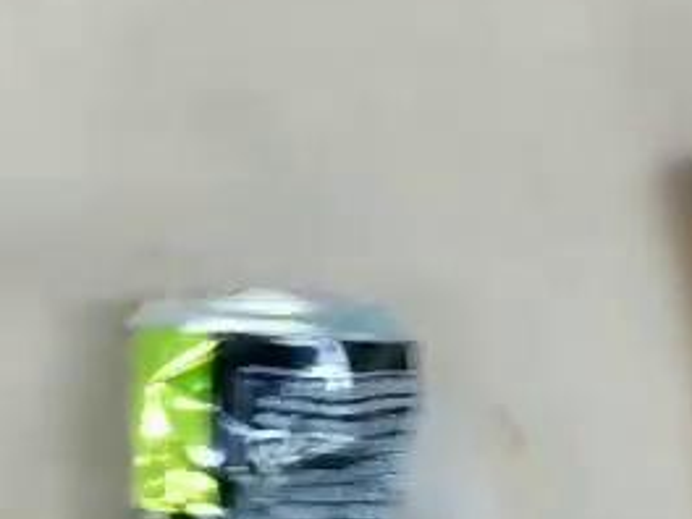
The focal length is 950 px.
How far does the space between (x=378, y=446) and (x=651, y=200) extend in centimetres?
11.8

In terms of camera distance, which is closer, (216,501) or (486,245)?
(216,501)

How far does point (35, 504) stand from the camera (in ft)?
0.629

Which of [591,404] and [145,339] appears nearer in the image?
[145,339]

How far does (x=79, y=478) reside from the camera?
19.5 cm

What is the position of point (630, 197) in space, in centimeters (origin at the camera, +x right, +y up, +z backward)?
(7.4, 1.7, -24.1)

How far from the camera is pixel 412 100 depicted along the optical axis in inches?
9.02

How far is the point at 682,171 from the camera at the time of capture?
24.7cm

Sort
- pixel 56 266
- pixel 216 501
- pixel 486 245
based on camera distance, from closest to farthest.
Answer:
pixel 216 501 → pixel 56 266 → pixel 486 245

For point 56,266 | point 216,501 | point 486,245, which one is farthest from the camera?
point 486,245

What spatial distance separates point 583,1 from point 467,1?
0.034 metres

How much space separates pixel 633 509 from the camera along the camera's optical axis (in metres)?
0.227

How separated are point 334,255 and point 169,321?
6.4 cm

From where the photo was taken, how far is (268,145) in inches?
8.58

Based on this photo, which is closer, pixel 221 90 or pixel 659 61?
pixel 221 90

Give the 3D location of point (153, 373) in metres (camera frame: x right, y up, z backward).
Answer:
(-0.033, -0.019, -0.158)

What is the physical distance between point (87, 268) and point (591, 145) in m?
0.129

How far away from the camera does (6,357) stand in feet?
0.641

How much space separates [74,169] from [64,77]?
0.073ft

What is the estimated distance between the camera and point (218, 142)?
0.215 m

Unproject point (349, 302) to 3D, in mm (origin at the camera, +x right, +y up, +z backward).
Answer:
(1, -10, -217)

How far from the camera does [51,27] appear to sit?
0.210 meters

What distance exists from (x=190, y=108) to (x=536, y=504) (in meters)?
0.123
